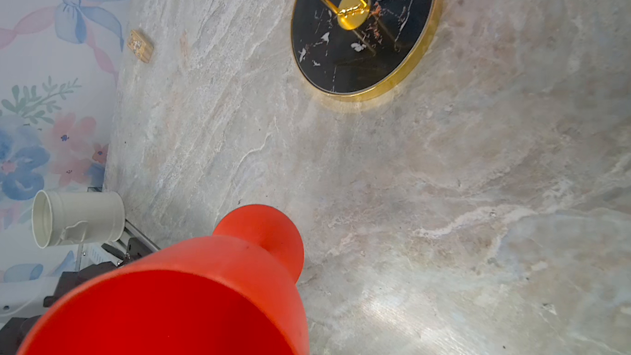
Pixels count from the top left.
Q1. is the white cup over 40 millimetres wide
Format: JSON
A1. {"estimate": true}

